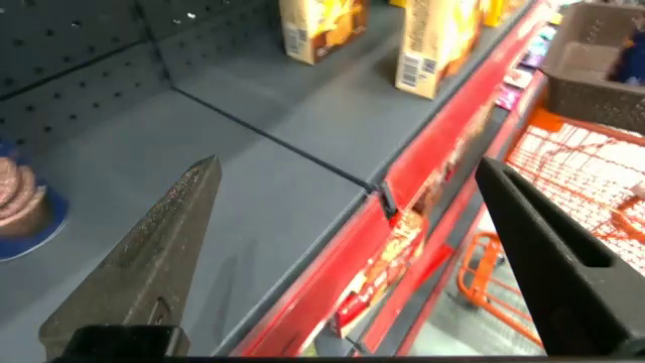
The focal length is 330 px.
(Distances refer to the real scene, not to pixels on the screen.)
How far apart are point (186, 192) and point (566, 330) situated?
0.108m

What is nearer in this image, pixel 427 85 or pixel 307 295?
pixel 307 295

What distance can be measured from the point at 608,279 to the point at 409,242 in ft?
1.571

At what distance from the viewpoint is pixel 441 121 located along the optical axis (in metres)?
0.346

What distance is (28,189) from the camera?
0.242m

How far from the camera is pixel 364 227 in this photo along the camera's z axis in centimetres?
27.3

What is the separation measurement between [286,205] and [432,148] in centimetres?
16.5

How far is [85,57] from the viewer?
0.333 metres

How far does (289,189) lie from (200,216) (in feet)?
0.590

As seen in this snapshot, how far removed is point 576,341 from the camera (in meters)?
0.075

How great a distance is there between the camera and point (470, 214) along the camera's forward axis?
0.743 metres

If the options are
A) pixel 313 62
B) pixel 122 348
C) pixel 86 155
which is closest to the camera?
pixel 122 348

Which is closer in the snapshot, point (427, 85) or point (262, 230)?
point (262, 230)

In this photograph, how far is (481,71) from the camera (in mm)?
400

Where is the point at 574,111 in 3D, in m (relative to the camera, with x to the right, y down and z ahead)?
(0.400, -0.118, 0.516)

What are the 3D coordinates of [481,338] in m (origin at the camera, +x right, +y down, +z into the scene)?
(0.505, 0.482, 1.039)

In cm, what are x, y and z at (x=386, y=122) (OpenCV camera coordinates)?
(6.6, -6.6, 34.0)

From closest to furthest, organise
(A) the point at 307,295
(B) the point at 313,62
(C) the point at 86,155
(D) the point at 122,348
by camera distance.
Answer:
(D) the point at 122,348, (A) the point at 307,295, (C) the point at 86,155, (B) the point at 313,62

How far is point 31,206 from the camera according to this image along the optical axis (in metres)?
0.245

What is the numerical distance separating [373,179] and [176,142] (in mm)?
202

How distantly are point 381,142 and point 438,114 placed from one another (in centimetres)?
8.1

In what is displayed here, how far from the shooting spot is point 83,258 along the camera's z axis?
0.251 meters

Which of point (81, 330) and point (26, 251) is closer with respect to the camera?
point (81, 330)
